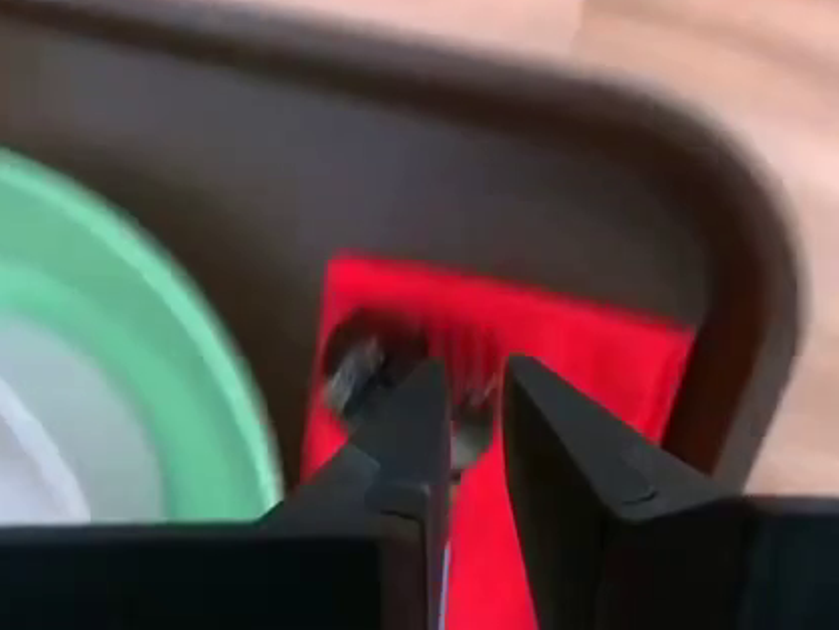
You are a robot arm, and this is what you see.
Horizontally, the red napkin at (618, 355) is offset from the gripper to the right.
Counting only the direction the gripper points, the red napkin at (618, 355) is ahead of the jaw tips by 8.0 cm.
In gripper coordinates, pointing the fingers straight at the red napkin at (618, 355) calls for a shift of 5.3 cm to the right and 3.8 cm down.
